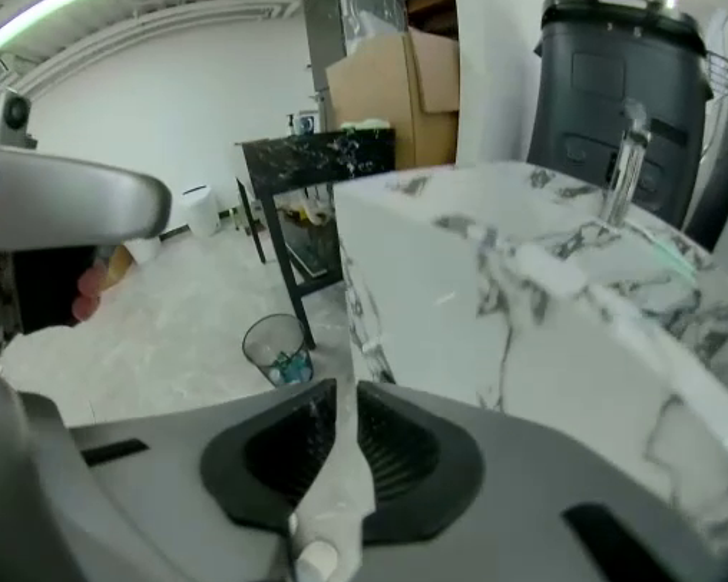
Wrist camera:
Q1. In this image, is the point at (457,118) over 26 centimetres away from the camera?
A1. yes

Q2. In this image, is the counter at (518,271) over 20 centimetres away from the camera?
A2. no

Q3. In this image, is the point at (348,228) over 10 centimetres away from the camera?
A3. yes

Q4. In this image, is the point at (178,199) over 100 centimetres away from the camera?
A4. yes

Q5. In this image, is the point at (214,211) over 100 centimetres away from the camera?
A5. yes

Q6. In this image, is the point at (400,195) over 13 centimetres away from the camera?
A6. yes

